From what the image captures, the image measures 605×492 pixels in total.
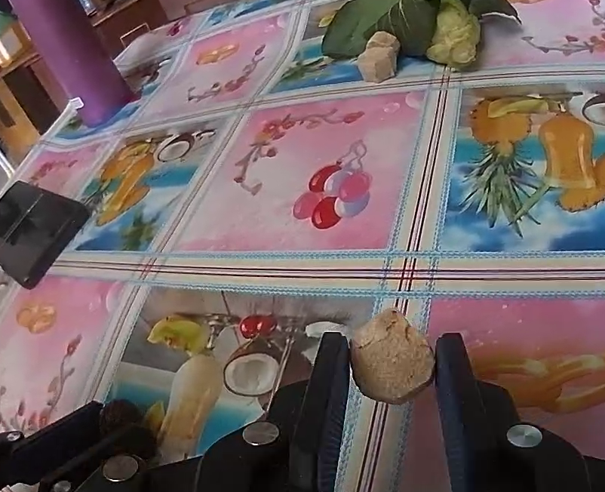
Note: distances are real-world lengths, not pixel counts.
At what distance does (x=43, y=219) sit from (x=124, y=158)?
85 mm

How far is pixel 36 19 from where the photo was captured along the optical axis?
0.368 metres

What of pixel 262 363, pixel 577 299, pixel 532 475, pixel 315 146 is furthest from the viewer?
pixel 315 146

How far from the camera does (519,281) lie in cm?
16.1

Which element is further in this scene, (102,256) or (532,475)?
(102,256)

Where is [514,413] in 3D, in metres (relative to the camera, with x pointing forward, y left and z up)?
(0.083, -0.042, -0.035)

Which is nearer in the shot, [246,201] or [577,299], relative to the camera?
[577,299]

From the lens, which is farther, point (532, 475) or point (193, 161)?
point (193, 161)

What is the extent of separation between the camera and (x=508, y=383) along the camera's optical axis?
0.139 meters

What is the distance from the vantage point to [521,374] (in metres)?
0.139

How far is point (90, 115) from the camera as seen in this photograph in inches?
17.45

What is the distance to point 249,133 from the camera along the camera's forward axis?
307mm

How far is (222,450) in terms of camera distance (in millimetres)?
78

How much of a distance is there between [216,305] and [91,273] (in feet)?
0.366

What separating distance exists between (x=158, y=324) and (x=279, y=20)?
0.316 m

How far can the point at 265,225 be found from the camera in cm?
23.7

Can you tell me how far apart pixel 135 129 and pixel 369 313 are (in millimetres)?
309

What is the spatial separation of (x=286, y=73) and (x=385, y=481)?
0.305 metres

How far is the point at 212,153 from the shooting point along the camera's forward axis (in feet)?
1.015

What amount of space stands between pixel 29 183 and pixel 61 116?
10.8cm

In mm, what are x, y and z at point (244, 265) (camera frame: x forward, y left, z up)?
(224, 28, -9)

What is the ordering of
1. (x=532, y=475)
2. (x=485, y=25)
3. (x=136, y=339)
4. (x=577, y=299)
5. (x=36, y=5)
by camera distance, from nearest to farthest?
(x=532, y=475)
(x=577, y=299)
(x=136, y=339)
(x=485, y=25)
(x=36, y=5)

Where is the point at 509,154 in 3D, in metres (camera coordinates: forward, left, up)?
(0.205, -0.099, 0.044)
